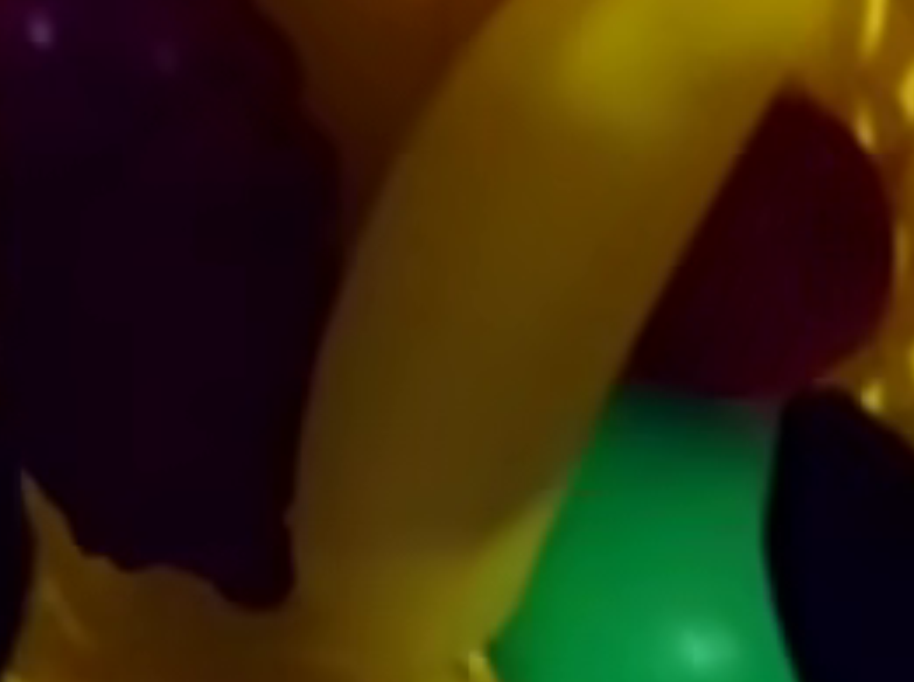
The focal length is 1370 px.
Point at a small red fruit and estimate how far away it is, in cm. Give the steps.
Pixel: (800, 253)
Opposite edges: (725, 395), (858, 145)
Span in pixels = sqrt((858 - 725)^2 + (395 - 145)^2) = 283 px
True span: about 4.2 cm
Distance = focal length * true span / span in pixels = 1370 * 4.2 / 283 = 20.3 cm
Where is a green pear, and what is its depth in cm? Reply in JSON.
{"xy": [656, 599], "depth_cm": 18.6}
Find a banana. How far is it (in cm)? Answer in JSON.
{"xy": [516, 306], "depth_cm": 17.0}
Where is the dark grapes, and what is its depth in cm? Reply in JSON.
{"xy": [134, 236], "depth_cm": 16.4}
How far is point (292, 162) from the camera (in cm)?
17.4
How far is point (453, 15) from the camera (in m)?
0.212
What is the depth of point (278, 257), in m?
0.172
